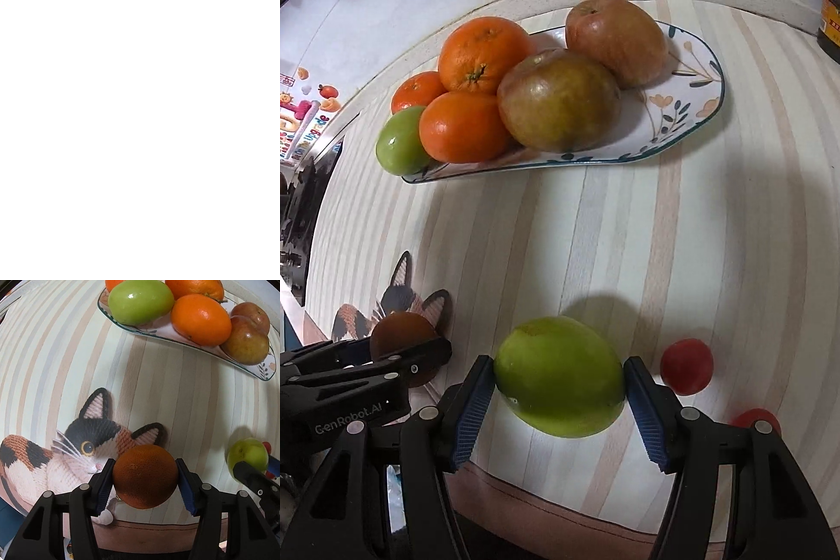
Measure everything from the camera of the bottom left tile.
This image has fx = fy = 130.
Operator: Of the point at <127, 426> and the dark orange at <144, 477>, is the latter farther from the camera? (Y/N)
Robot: N
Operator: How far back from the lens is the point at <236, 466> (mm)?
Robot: ~94 mm
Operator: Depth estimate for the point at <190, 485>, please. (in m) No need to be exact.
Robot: ~0.07 m
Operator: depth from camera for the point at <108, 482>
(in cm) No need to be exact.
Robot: ~9 cm
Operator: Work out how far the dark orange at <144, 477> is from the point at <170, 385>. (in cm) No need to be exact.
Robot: ~9 cm
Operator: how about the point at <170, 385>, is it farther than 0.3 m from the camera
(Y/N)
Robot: N
